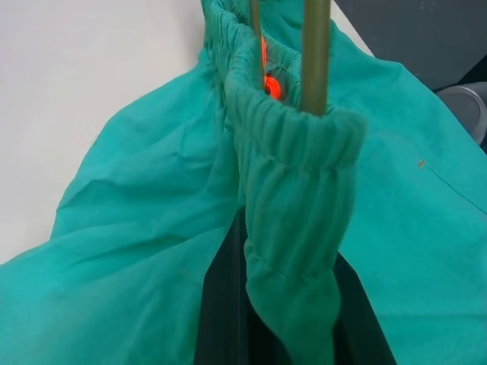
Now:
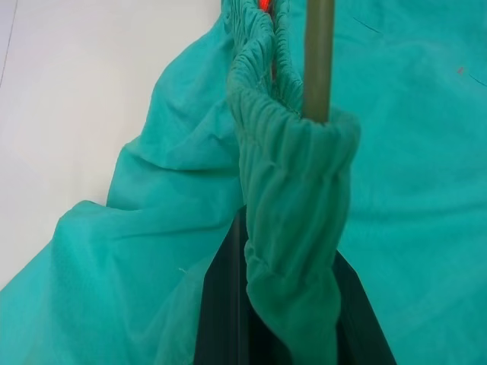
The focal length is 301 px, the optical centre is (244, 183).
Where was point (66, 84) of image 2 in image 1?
out of view
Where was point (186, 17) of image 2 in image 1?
[125, 83]
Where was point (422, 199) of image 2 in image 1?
hidden
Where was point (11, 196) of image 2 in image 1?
out of view
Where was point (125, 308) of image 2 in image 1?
out of view
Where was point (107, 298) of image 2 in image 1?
out of view
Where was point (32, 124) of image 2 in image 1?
out of view
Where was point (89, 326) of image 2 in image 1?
out of view
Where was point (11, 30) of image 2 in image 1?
out of view
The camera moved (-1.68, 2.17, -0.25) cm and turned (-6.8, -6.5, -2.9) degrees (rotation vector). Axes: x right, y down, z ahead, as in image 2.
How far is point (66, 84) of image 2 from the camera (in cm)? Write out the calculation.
Same point in image 1: out of view, so can't triangulate
Depth by eye ≈ 24.5 cm
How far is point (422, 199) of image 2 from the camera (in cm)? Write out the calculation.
Same point in image 1: hidden, so can't triangulate
Depth by eye ≈ 13.7 cm
